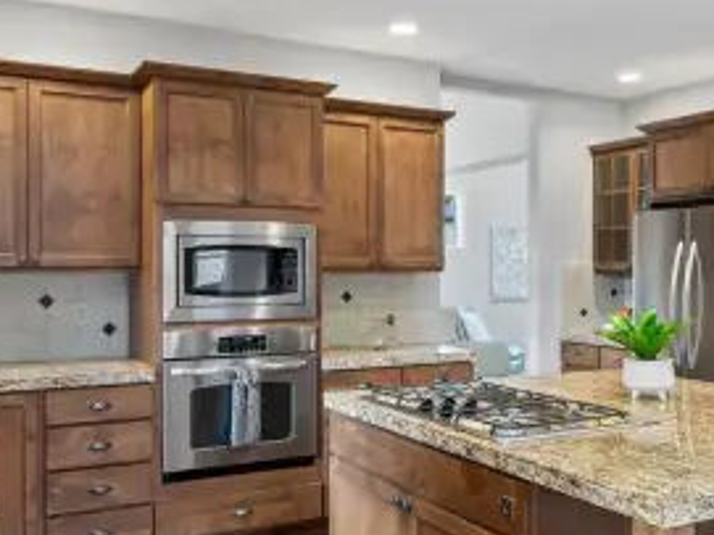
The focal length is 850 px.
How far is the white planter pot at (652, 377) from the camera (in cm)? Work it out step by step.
Edges: (621, 378), (676, 378)
Actual span: about 18.4 cm
Apparent span = 676 - 621 = 55 px
Distance from the camera = focal length * actual span / apparent span = 850 * 18.4 / 55 = 284.4 cm
